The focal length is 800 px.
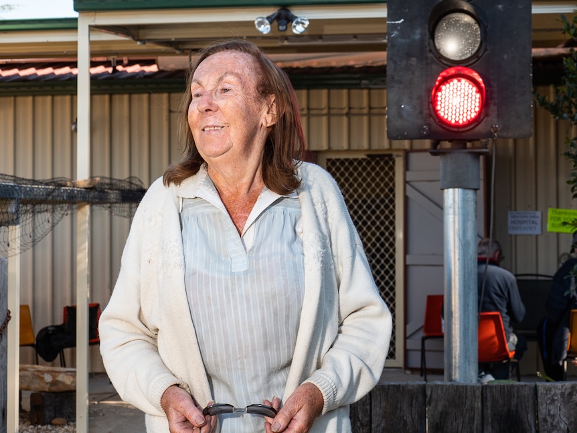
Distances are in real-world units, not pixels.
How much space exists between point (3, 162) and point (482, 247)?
5846 millimetres

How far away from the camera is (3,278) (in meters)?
3.88

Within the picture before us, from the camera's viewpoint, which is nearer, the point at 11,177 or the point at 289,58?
the point at 11,177

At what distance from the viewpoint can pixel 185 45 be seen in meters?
7.84

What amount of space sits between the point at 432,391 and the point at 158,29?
4.76m

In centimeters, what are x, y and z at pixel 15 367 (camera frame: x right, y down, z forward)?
(-175, 96, 514)

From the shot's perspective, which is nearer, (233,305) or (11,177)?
(233,305)

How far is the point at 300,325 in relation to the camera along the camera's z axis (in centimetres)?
201

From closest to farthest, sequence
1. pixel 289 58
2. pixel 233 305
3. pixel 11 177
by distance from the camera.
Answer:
pixel 233 305 < pixel 11 177 < pixel 289 58

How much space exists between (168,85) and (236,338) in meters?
7.95

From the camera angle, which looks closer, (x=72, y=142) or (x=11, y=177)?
(x=11, y=177)

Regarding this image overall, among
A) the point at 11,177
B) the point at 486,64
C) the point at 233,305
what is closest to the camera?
the point at 233,305

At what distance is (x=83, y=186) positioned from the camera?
6.39 meters

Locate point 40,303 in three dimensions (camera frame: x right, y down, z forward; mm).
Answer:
(-3006, 1055, 9727)

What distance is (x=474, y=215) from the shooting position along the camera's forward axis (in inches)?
143

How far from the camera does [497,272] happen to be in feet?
24.6

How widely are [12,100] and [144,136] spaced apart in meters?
1.71

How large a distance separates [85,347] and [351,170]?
172 inches

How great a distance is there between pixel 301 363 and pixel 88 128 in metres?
5.17

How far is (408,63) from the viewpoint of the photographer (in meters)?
3.57

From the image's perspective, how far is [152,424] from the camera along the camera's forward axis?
2.07m

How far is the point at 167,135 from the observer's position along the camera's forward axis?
968 centimetres

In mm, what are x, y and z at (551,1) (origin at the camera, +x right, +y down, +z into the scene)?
(2044, -1672, 6227)
